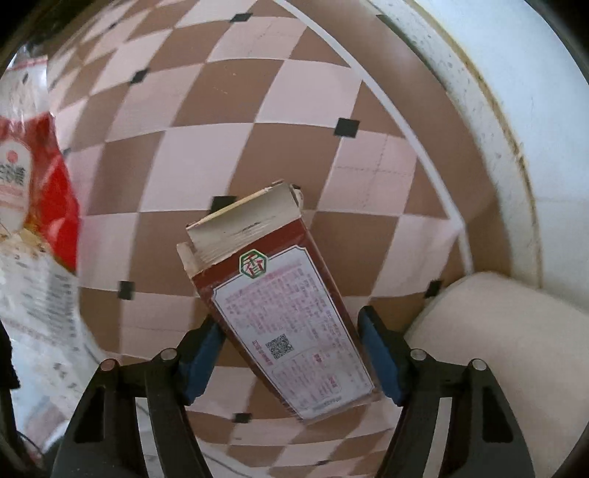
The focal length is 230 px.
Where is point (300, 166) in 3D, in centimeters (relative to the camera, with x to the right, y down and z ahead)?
(0.4, -4.3, 11.5)

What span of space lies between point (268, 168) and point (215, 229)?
47 millimetres

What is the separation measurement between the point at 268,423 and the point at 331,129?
0.671 feet

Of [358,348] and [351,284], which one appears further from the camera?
[351,284]

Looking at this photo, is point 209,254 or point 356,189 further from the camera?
point 356,189

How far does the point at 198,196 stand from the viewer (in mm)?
112

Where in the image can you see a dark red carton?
[291, 327]

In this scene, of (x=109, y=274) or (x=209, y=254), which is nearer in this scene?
(x=209, y=254)

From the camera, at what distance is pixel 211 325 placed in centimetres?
8.9

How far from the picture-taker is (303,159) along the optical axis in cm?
11.5

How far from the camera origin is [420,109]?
0.371 ft

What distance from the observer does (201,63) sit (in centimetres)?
9.7

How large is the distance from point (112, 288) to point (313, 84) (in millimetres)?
174

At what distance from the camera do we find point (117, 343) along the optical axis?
0.11m

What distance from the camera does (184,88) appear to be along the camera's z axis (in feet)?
0.33

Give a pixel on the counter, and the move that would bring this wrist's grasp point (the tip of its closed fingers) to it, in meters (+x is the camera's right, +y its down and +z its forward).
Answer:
(191, 154), offset (-0.055, -0.086, -0.022)

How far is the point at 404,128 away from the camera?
11.7 centimetres

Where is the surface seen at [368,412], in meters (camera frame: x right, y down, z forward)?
(0.063, 0.137, 0.144)

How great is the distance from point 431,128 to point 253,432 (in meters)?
0.26
